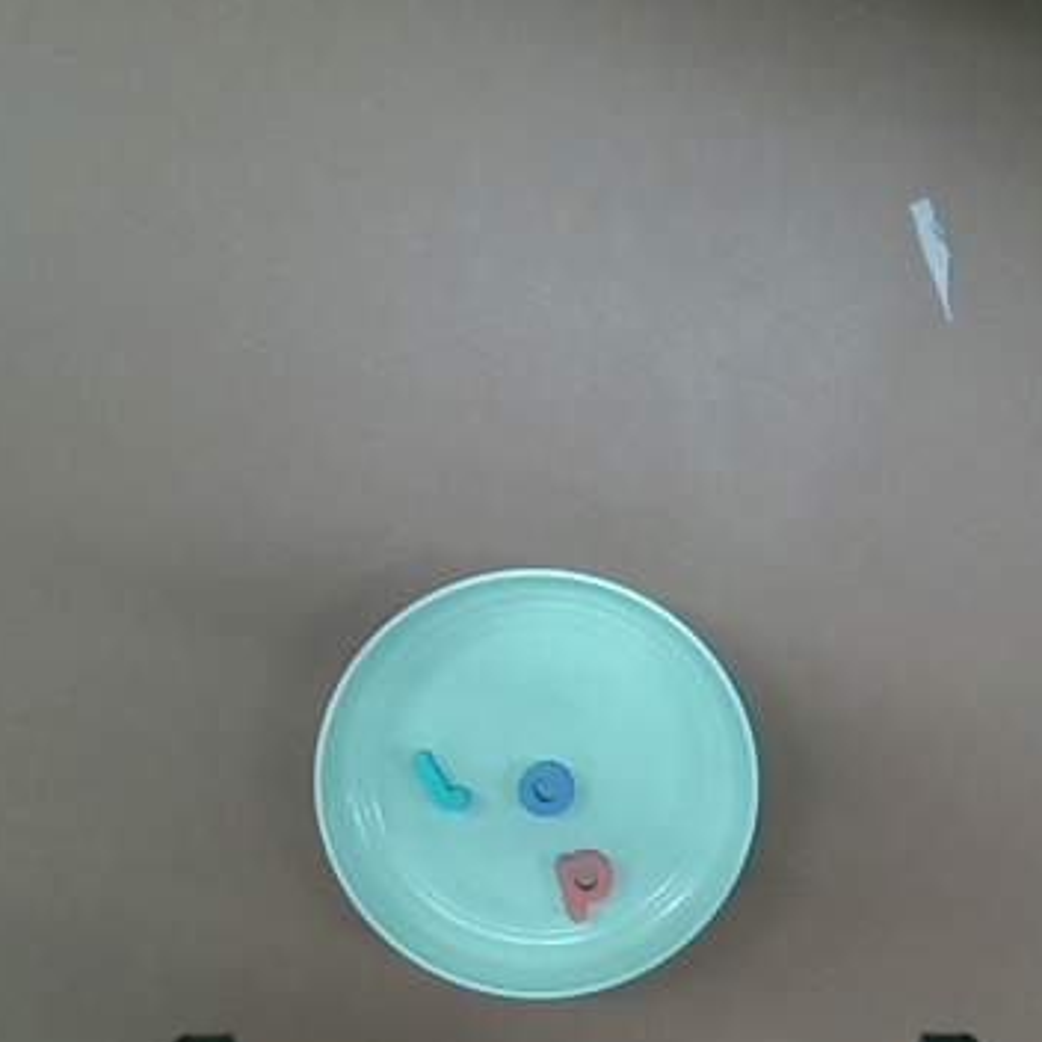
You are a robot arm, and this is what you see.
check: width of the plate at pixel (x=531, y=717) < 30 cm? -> Yes.
